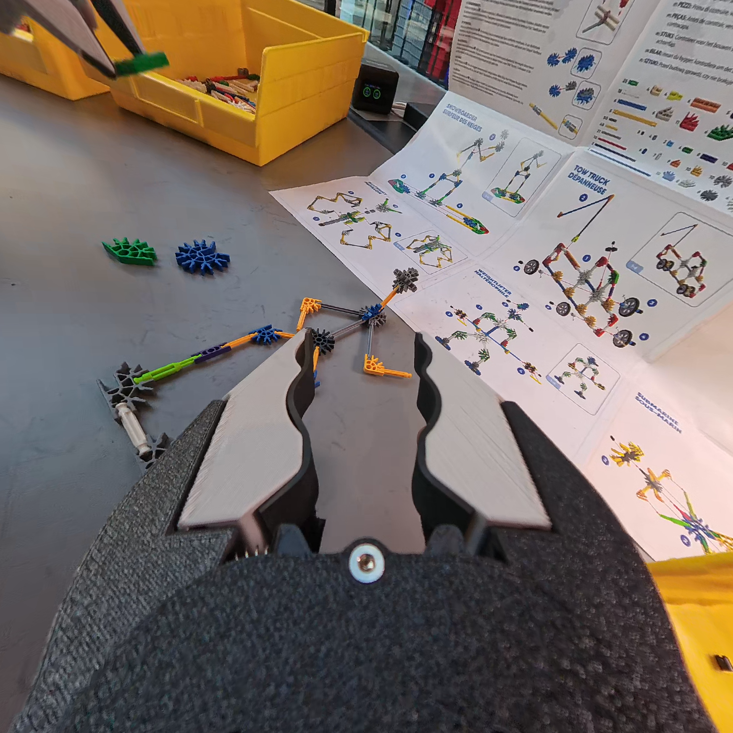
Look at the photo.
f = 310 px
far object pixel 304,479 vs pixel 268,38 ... pixel 268,38
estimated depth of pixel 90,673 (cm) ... 4
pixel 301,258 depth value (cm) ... 28
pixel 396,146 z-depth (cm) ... 48
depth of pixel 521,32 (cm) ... 30
